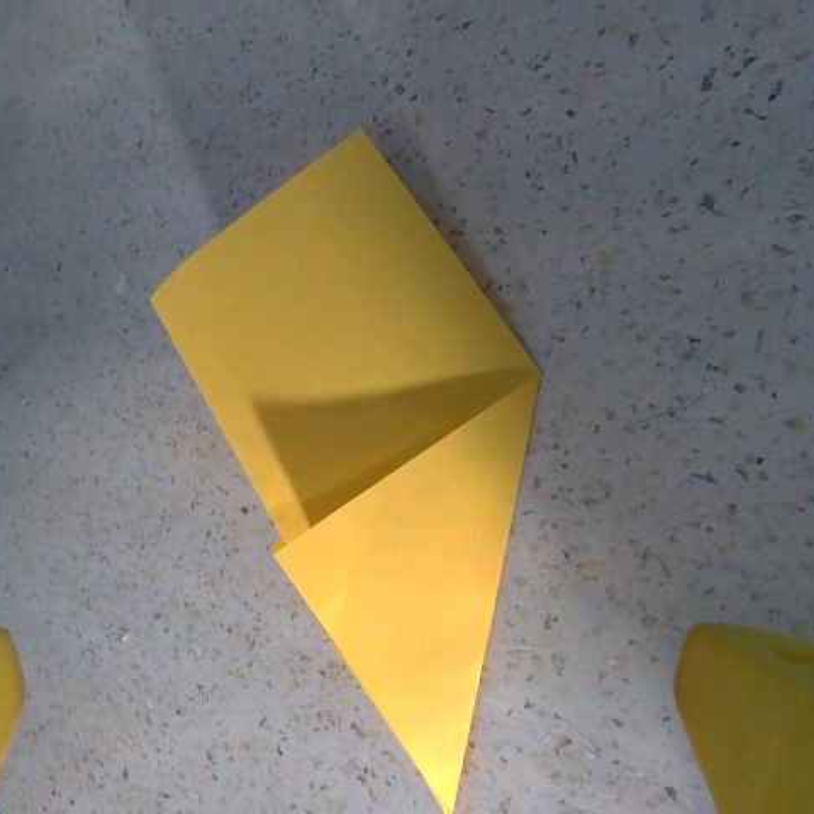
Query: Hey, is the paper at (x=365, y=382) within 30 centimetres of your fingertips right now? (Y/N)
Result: Y
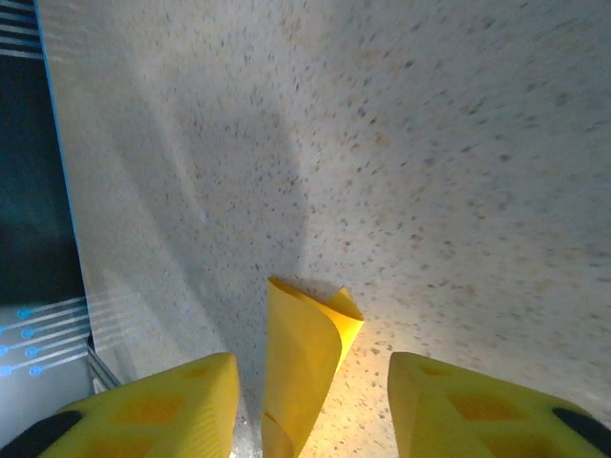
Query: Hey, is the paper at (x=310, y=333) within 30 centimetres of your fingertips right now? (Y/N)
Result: Y
